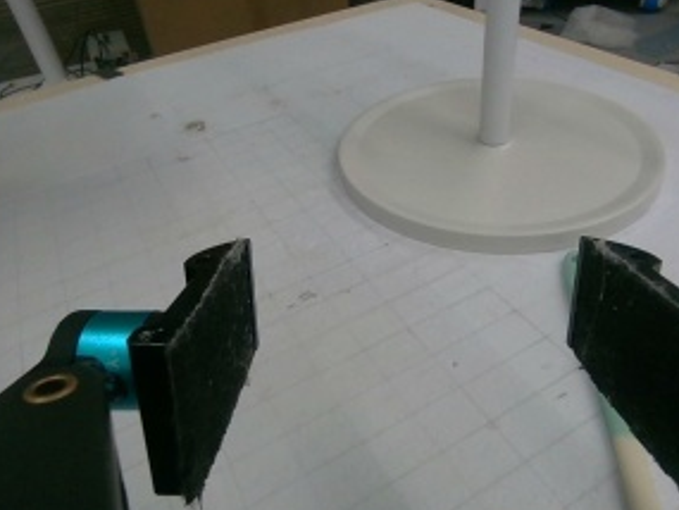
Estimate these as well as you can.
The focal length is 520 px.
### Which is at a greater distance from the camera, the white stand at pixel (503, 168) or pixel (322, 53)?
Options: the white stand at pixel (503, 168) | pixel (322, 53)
pixel (322, 53)

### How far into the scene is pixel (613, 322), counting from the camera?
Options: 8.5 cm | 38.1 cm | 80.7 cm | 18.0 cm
8.5 cm

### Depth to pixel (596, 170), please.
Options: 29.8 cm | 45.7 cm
29.8 cm

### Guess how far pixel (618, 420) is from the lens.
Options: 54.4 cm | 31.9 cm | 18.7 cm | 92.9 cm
18.7 cm

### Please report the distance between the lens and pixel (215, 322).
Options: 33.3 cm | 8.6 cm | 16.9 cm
8.6 cm

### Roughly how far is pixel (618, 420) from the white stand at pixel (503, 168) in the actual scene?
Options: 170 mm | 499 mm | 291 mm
170 mm

